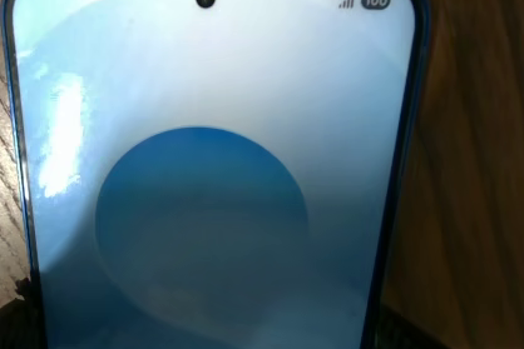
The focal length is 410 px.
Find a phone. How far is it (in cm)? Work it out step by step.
Position in the image: (213, 80)
Opposite edges: (20, 185), (398, 185)
Size in pixels = 398 − 20 = 378 px
Actual size ≈ 7.5 cm
Distance = focal length × actual size / size in pixels = 410 × 7.5 / 378 = 8.1 cm
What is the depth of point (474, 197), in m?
0.086
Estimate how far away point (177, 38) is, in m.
0.072
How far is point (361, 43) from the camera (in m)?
0.071
